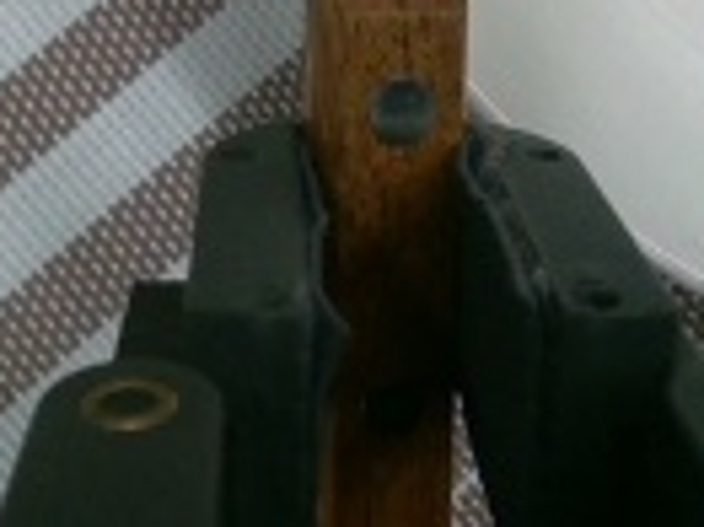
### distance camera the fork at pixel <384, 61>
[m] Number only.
0.092

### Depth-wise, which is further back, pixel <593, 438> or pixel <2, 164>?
pixel <2, 164>

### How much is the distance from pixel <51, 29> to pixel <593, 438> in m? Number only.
0.103

